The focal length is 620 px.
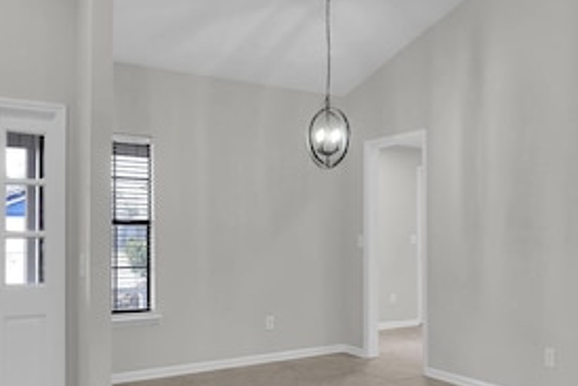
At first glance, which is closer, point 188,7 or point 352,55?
point 188,7

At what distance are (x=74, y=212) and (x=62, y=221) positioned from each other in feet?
0.29

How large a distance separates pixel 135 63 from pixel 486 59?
9.85 ft

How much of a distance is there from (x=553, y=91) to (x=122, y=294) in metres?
3.96

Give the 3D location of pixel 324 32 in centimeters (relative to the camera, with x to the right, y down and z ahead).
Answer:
(33, -136, 546)

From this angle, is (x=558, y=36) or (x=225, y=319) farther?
(x=225, y=319)

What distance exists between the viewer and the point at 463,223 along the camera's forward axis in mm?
5017

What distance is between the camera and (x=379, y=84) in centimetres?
609

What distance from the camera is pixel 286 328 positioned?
20.5 ft

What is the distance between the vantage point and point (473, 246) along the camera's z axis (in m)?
4.90

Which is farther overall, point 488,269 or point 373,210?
point 373,210

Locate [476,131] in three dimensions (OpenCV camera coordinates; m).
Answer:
(1.52, -0.49, 4.94)

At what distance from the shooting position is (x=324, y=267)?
649 cm

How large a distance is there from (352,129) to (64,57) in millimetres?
3115

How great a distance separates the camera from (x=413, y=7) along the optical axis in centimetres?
517

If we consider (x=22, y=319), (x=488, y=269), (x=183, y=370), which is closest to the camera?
(x=22, y=319)

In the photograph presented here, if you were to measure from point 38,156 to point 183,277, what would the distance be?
208 cm

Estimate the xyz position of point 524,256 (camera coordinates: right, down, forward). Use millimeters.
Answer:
(1754, 481, 4458)

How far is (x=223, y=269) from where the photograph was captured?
19.6 ft

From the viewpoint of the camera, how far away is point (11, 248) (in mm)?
3925

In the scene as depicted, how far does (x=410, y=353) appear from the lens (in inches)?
252

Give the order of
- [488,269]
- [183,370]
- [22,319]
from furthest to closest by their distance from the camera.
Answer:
[183,370] → [488,269] → [22,319]

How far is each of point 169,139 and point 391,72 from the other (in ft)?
7.06
